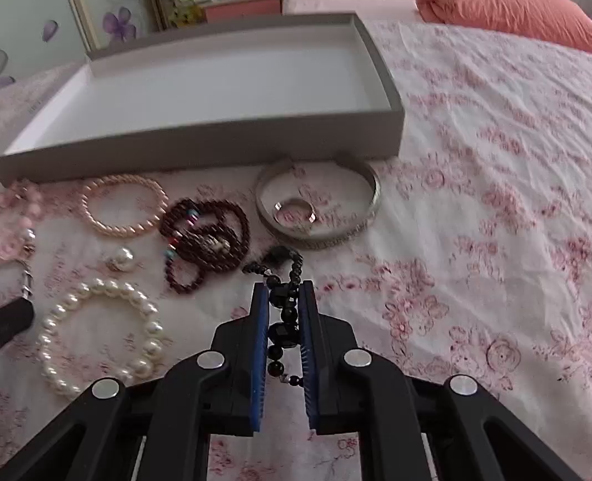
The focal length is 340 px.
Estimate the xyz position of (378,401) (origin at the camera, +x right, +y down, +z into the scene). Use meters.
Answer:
(0.018, 0.035, 0.066)

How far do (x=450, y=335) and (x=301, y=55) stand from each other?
0.278m

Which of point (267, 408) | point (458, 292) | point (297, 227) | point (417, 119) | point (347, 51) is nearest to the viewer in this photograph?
point (267, 408)

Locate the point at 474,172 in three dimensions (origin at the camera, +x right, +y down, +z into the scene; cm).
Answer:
(11.1, -4.0, 18.8)

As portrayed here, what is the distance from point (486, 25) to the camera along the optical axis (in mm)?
811

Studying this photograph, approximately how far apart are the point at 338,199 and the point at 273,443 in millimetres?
125

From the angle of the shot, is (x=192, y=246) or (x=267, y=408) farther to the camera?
(x=192, y=246)

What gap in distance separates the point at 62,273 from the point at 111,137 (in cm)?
8.9

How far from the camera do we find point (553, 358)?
0.113 metres

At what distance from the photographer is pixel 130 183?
20.8 centimetres

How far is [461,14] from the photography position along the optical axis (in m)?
0.813

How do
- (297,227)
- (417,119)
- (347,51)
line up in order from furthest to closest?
(347,51)
(417,119)
(297,227)

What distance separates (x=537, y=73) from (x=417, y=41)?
5.68 inches

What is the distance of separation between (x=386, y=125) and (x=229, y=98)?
141mm

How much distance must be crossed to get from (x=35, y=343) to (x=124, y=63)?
1.082 feet

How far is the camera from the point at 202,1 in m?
1.576

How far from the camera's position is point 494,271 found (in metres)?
0.148

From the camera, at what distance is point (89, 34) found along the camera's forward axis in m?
1.185

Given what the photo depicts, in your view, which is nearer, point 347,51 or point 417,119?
point 417,119

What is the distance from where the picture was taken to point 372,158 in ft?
0.662

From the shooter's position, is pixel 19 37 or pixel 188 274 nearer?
pixel 188 274

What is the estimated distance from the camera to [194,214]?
17.2 cm

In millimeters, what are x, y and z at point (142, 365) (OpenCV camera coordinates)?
(-64, 55, 129)
